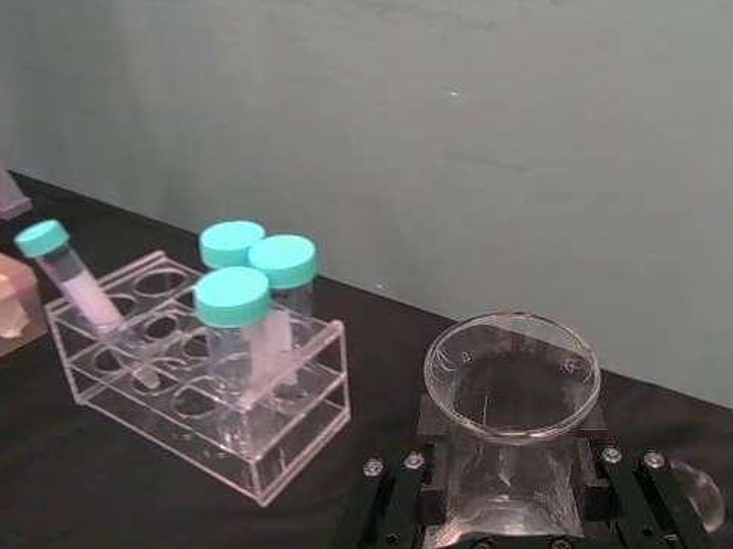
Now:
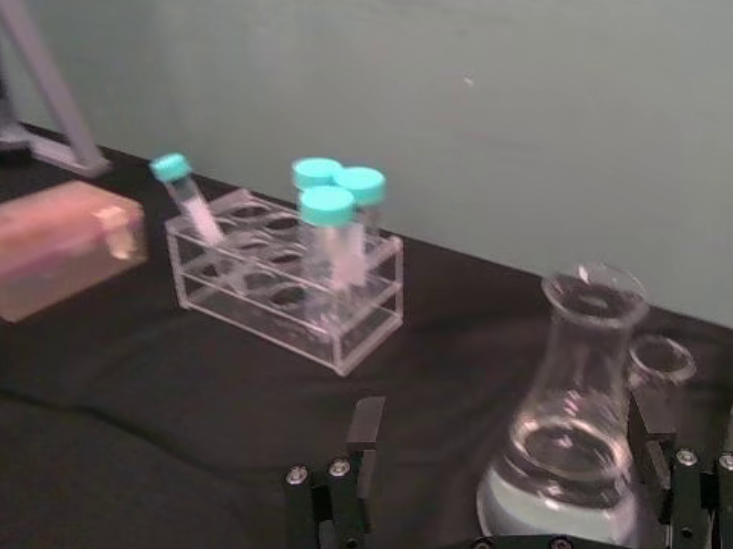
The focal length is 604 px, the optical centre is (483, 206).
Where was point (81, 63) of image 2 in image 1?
[41, 74]
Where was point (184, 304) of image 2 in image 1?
[78, 400]
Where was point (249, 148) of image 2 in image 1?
[220, 166]
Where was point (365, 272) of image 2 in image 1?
[297, 366]
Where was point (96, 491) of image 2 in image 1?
out of view
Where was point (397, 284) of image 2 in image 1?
[343, 374]
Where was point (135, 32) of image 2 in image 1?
[94, 41]
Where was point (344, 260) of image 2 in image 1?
[264, 356]
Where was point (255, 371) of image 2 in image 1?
[152, 503]
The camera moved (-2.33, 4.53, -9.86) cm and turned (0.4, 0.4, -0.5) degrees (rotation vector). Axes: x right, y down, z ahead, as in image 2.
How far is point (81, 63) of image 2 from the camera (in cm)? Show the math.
Match in image 1: (41, 74)
Lens distortion: small
Corrected for the turn = (41, 74) rotated by (-0.4, -0.4, 0.5) degrees = (36, 74)
Parallax in x = 36 − 81 = -45 px
Pixels from centre = 36 − 483 = -447 px
Depth = (focal length × move right − pixels from centre × move ahead) / parallax = (604 × (-2.33) − (-447) × (-9.86)) / (-45) = (-1407.32 − 4407.42) / (-45) = -5814.74 / (-45) = 129.2 cm
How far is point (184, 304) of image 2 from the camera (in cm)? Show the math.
Match in image 1: (78, 400)
Lens distortion: small
Corrected for the turn = (78, 400) rotated by (-0.4, -0.4, 0.5) degrees = (69, 402)
Parallax in x = 69 − 184 = -115 px
Pixels from centre = 69 − 483 = -414 px
Depth = (focal length × move right − pixels from centre × move ahead) / parallax = (604 × (-2.33) − (-414) × (-9.86)) / (-115) = (-1407.32 − 4082.04) / (-115) = -5489.36 / (-115) = 47.7 cm
